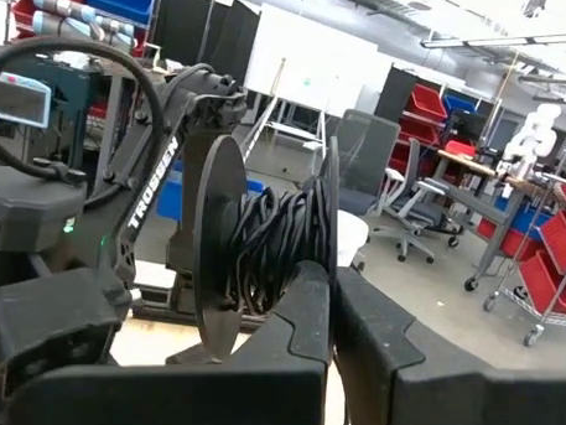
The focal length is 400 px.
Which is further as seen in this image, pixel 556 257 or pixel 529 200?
pixel 529 200

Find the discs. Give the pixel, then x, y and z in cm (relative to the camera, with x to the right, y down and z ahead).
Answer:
(331, 234), at (1.3, 0.6, 10.8)

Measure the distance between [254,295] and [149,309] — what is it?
1.888 ft

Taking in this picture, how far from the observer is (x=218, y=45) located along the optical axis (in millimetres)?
3662

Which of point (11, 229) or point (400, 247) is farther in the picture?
point (400, 247)

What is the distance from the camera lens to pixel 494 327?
278.0 centimetres

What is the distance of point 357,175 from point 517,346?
1580 mm

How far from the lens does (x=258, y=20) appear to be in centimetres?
382.5

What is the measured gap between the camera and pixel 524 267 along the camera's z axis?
9.521ft

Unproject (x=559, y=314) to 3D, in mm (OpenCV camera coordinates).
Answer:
(1880, 691, 2661)

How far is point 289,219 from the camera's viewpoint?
0.12 meters

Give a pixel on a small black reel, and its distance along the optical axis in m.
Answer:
[265, 240], 0.119 m

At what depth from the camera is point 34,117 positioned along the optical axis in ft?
6.75

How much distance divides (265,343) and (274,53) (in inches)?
188.58

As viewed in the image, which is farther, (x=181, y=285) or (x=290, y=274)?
(x=181, y=285)

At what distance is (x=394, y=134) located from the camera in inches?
113.41

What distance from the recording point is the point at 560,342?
112.38 inches

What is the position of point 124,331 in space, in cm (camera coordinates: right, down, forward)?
(-23.5, 17.6, 59.9)

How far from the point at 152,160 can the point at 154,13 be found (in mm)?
3750
